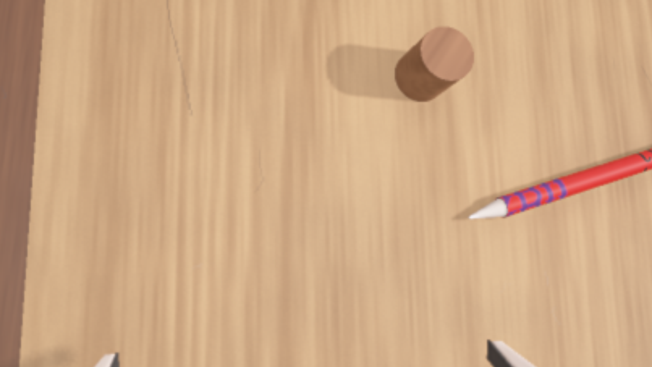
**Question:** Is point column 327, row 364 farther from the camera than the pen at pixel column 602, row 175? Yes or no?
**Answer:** no

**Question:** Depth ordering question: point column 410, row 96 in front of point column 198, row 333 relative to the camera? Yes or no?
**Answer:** no

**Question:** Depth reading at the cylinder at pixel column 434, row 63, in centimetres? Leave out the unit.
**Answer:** 22.3

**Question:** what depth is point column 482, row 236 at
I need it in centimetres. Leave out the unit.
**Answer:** 23.9

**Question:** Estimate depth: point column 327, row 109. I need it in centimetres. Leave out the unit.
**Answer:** 23.2

